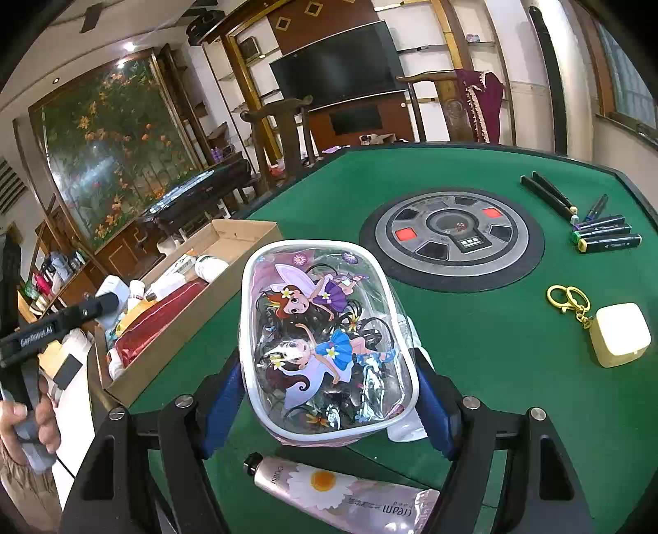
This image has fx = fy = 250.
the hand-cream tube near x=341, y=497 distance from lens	97 millimetres
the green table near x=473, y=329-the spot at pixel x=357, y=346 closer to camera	The spot at pixel x=357, y=346
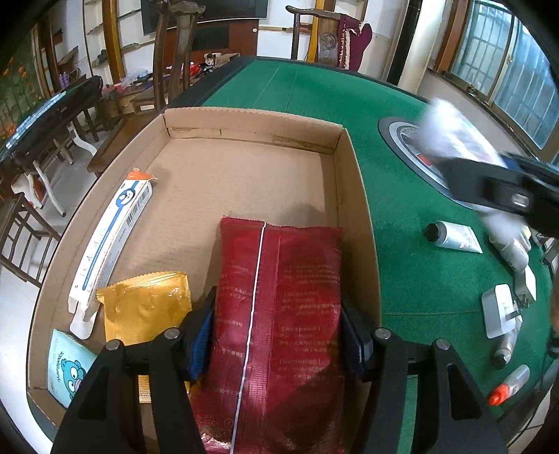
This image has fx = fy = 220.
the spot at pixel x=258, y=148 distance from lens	211 millimetres
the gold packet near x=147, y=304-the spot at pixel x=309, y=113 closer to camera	The gold packet near x=147, y=304
